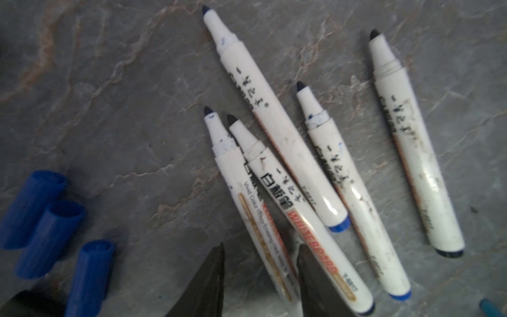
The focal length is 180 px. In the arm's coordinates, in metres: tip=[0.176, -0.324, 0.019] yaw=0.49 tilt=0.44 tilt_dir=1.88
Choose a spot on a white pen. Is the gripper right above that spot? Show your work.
White pen: pixel (398, 100)
Going straight down, the gripper lands at: (254, 249)
Error right in the picture ≈ 0.073 m
Error up in the picture ≈ 0.077 m
Picture right, in the arm's axes = (cos(yaw), sin(yaw)) = (cos(0.49), sin(0.49)) = (0.882, 0.471)
Picture up, in the arm's axes = (-sin(yaw), cos(yaw)) = (-0.471, 0.882)
Move = error right · picture right + error up · picture up = 0.073 · (0.882, 0.471) + 0.077 · (-0.471, 0.882) = (0.028, 0.102) m
Target = tip + move = (0.176, -0.324) + (0.028, 0.102) = (0.204, -0.222) m
Distance to move = √(0.028² + 0.102²) = 0.106 m
Lined up (within 0.02 m)? 0.106 ≥ 0.02, so no
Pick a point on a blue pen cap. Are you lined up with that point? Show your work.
Blue pen cap: pixel (95, 254)
Going straight down, the gripper lands at: (254, 249)
Error right in the picture ≈ -0.078 m
Error up in the picture ≈ 0.007 m (measured in the arm's xy plane; from this camera angle, the point appears below the landing spot)
Picture right, in the arm's axes = (cos(yaw), sin(yaw)) = (cos(0.49), sin(0.49)) = (0.882, 0.471)
Picture up, in the arm's axes = (-sin(yaw), cos(yaw)) = (-0.471, 0.882)
Move = error right · picture right + error up · picture up = -0.078 · (0.882, 0.471) + 0.007 · (-0.471, 0.882) = (-0.072, -0.031) m
Target = tip + move = (0.176, -0.324) + (-0.072, -0.031) = (0.104, -0.355) m
Distance to move = √((-0.072)² + (-0.031)²) = 0.078 m
Lined up (within 0.02 m)? 0.078 ≥ 0.02, so no
